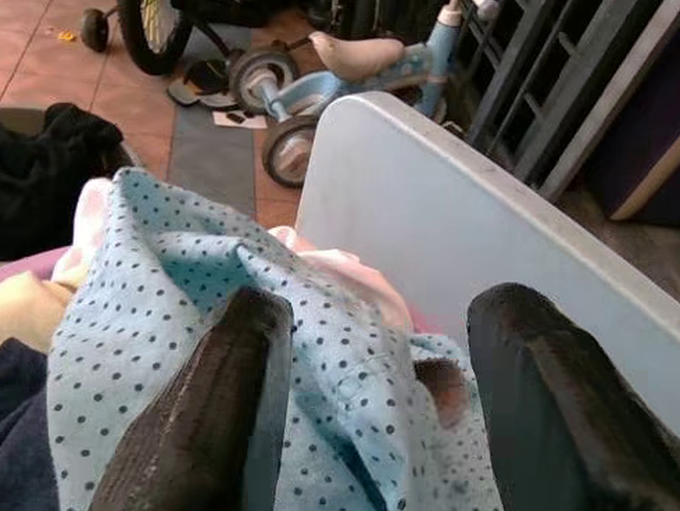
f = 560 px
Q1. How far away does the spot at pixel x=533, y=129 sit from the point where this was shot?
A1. Maybe 118.9 centimeters.

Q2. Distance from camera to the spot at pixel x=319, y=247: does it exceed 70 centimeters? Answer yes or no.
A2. no

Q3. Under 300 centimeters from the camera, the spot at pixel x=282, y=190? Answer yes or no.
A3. yes

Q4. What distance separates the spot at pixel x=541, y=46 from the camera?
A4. Its depth is about 117.8 centimeters.

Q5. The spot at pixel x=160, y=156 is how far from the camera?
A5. 122.1 centimeters.

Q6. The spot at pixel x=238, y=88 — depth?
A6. Maybe 133.7 centimeters.

